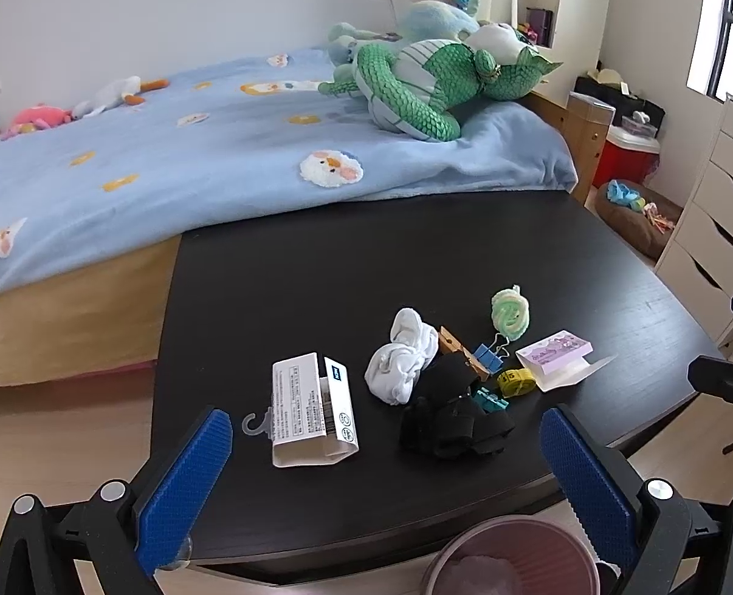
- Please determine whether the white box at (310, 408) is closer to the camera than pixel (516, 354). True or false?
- true
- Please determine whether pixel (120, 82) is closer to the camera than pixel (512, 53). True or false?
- false
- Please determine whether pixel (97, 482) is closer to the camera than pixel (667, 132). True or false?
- true
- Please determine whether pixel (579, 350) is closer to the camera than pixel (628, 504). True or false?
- false
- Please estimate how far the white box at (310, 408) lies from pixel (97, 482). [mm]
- around 655 mm
